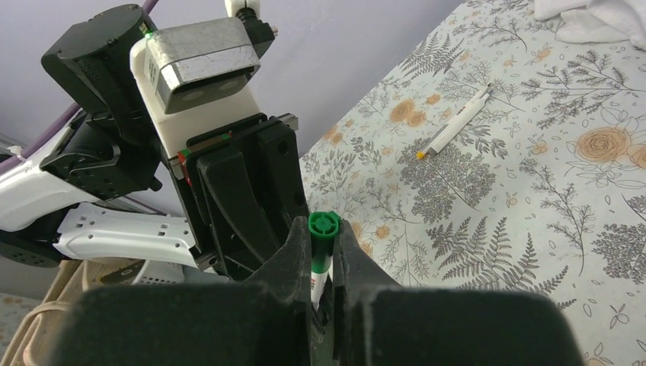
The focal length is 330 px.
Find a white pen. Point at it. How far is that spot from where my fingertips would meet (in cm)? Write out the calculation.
Where the fingertips would meet: at (324, 225), depth ~ 14.9 cm
White pen: at (474, 106), depth ~ 42.9 cm
Forward = object depth - fingertip depth = 42.9 - 14.9 = 28.0 cm
Right of the fingertips ~ 19.4 cm
Down from the fingertips ~ -12.2 cm
Straight-line distance = sqrt(forward**2 + right**2 + down**2) = sqrt(28.0**2 + 19.4**2 + (-12.2)**2) = 36.2 cm
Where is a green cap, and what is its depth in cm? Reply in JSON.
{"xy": [324, 221], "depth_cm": 13.2}
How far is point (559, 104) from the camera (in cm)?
36.1
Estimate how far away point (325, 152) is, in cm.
63.6
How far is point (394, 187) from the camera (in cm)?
46.8
